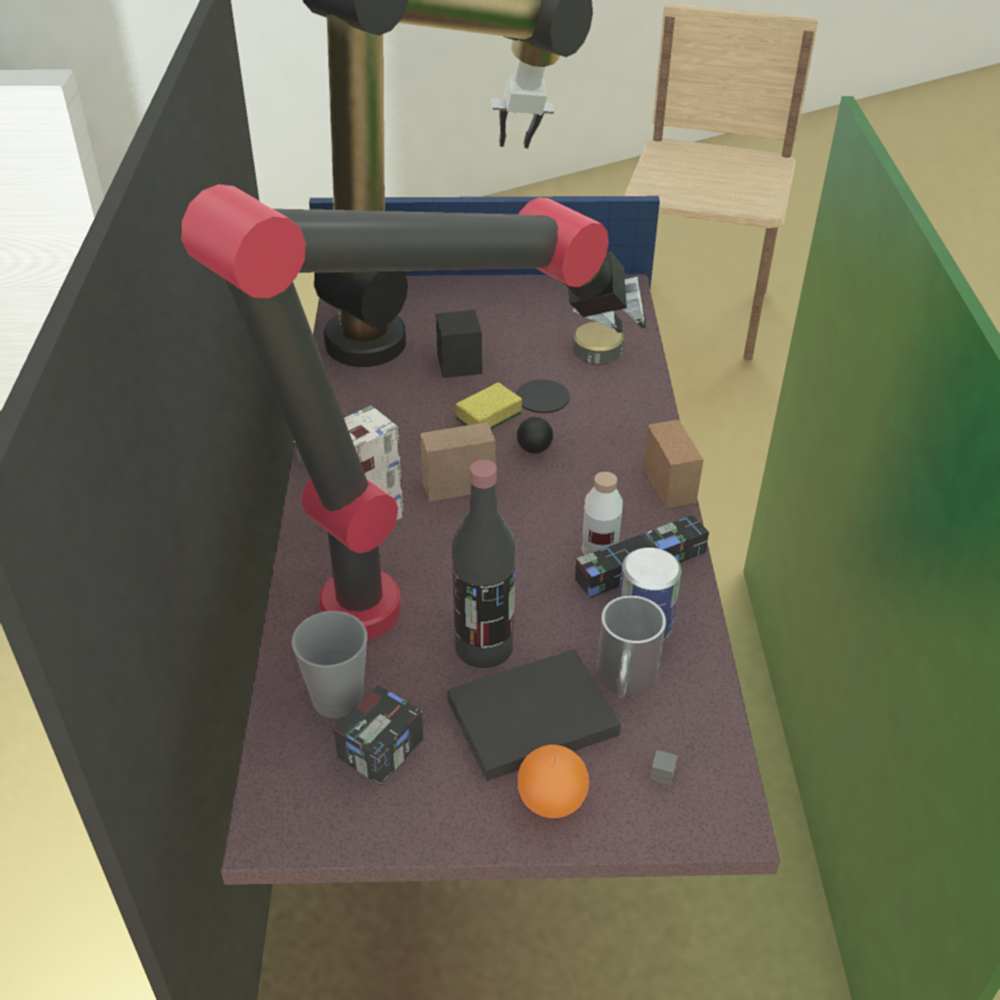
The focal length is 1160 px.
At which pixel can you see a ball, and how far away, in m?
(534, 435), 1.763 m

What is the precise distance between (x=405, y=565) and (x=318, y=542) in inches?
5.27

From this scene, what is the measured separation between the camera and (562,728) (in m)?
1.384

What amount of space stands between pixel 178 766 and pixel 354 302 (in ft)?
2.598

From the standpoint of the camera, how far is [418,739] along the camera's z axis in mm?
1386

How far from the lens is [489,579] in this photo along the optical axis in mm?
1375

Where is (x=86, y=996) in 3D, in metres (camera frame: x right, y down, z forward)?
(-0.709, 0.851, 1.997)

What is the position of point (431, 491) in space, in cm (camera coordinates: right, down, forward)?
(-10.0, -1.2, 170.5)

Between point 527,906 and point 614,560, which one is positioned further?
point 527,906

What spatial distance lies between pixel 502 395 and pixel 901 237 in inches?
25.45

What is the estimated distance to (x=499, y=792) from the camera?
1.344 m

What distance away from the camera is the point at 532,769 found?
1287 mm

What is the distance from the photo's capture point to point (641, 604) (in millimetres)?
1445

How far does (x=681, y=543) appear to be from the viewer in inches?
62.89

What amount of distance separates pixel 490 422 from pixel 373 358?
0.261 meters

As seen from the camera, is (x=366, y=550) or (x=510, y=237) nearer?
(x=510, y=237)

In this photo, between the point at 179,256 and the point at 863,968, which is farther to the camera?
the point at 863,968

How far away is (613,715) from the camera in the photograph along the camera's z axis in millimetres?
1399
